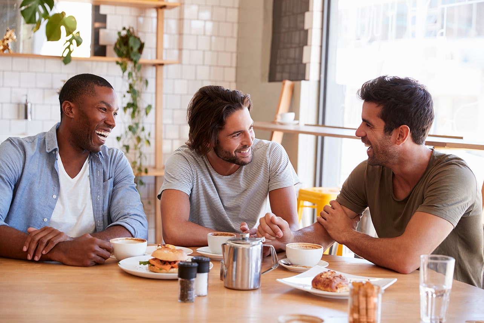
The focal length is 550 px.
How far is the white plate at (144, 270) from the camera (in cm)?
160.1
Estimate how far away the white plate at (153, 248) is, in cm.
188.2
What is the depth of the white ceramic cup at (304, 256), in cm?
172.7
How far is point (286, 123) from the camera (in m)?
3.930
